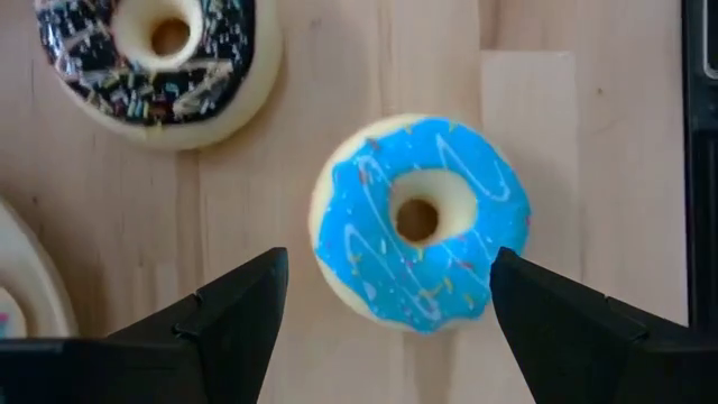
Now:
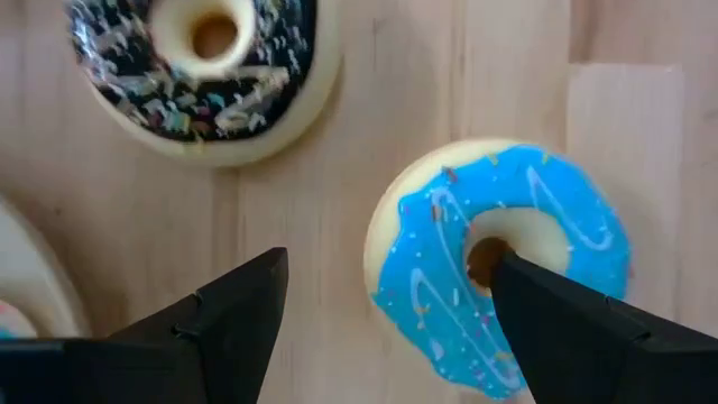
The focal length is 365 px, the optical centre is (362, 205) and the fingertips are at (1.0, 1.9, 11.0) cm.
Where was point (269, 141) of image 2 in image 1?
[221, 125]
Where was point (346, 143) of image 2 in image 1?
[291, 126]
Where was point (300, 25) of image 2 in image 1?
[241, 23]
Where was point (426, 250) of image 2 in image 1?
[356, 208]
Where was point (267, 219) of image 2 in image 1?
[225, 194]
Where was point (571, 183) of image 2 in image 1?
[473, 147]
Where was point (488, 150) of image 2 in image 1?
[405, 123]
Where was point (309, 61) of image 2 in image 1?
[250, 53]
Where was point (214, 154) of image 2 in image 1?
[172, 136]
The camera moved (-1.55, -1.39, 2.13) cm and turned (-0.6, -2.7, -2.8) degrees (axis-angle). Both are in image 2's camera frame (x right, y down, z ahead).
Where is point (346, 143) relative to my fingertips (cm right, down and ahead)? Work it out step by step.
Match in image 1: (291, 126)
Lens distortion: small
With the camera's turn undone = (291, 126) rotated by (0.6, 2.7, 2.8) degrees = (313, 120)
Shift in x = 313 − 346 = -33 px
Pixels from centre = 313 − 362 = -49 px
Depth = (focal length × move right − pixels from centre × move ahead) ÷ shift = (365 × (-1.55) − (-49) × 2.13) ÷ (-33) = (-565.75 − (-104.37)) ÷ (-33) = -461.38 ÷ (-33) = 14.0 cm
Right of the camera = (x − centre x) × depth ÷ focal length = (346 − 362) × 14.0 ÷ 365 = -0.6 cm
Down from the camera = (y − centre y) × depth ÷ focal length = (143 − 205) × 14.0 ÷ 365 = -2.4 cm
Offset = (right, down, depth) − fingertips = (-0.6, -2.4, 14.0) − (1.0, 1.9, 11.0) = (-1.6, -4.3, 3.0) cm
Between the fingers? no
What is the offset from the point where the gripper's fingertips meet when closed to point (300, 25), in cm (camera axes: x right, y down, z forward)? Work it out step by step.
Match in image 1: (241, 23)
Lens distortion: small
With the camera's turn undone = (241, 23) rotated by (0.6, 2.7, 2.8) degrees = (268, 16)
Shift in x = 268 − 300 = -32 px
Pixels from centre = 268 − 362 = -94 px
Depth = (focal length × move right − pixels from centre × move ahead) ÷ shift = (365 × (-1.55) − (-94) × 2.13) ÷ (-32) = (-565.75 − (-200.22)) ÷ (-32) = -365.53 ÷ (-32) = 11.4 cm
Right of the camera = (x − centre x) × depth ÷ focal length = (300 − 362) × 11.4 ÷ 365 = -1.9 cm
Down from the camera = (y − centre y) × depth ÷ focal length = (25 − 205) × 11.4 ÷ 365 = -5.6 cm
Offset = (right, down, depth) − fingertips = (-1.9, -5.6, 11.4) − (1.0, 1.9, 11.0) = (-2.9, -7.5, 0.4) cm
Between the fingers? no
